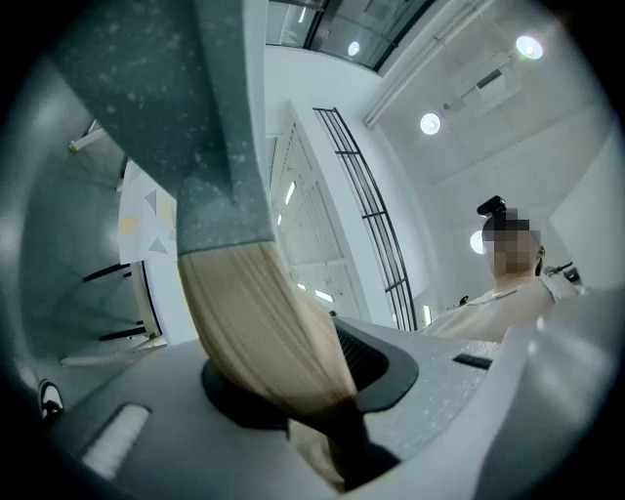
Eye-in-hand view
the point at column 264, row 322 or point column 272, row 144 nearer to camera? The point at column 264, row 322.
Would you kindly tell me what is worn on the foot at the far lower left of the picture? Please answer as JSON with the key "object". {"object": "black and white shoe"}
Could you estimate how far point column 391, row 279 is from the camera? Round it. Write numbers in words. Two hundred seventy-six centimetres.
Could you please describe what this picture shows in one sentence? A tilted fisheye view of a bright indoor room shows a large speckled grey-green and tan object close to the camera, with a person whose face is pixelated on the right.
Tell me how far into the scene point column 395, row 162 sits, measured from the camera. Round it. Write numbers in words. Three hundred fifty-seven centimetres.
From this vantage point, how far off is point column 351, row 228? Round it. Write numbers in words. Two hundred fifty-three centimetres.
